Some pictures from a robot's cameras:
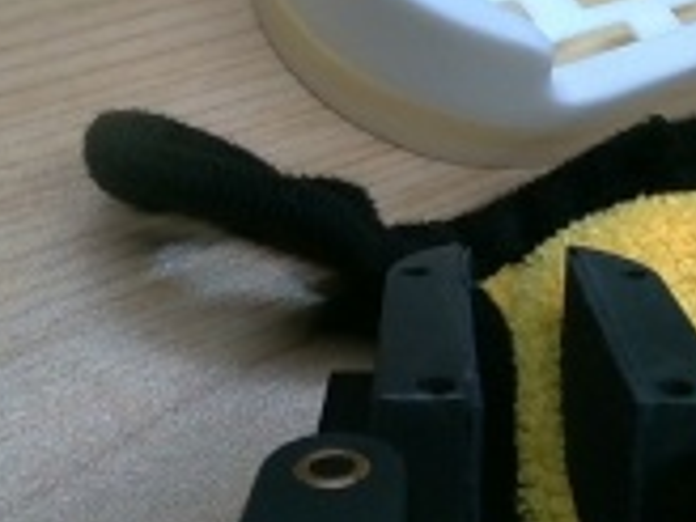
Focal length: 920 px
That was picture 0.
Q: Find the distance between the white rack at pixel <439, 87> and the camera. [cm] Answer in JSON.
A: {"value_cm": 12.1}
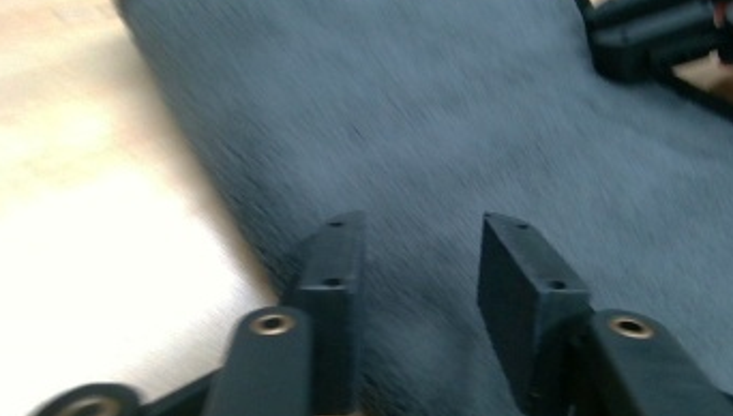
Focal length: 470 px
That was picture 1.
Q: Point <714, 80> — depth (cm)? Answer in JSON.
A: {"value_cm": 21.6}
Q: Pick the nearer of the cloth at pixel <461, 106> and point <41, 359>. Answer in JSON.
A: {"value": "point <41, 359>"}
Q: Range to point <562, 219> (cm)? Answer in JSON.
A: {"value_cm": 13.2}
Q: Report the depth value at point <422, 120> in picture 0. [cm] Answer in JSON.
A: {"value_cm": 12.6}
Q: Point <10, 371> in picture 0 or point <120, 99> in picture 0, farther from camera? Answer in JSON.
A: {"value": "point <120, 99> in picture 0"}
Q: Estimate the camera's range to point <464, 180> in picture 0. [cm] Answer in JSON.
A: {"value_cm": 13.2}
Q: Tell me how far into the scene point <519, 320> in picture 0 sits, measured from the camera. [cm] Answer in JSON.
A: {"value_cm": 9.8}
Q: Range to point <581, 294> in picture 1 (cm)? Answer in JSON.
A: {"value_cm": 7.0}
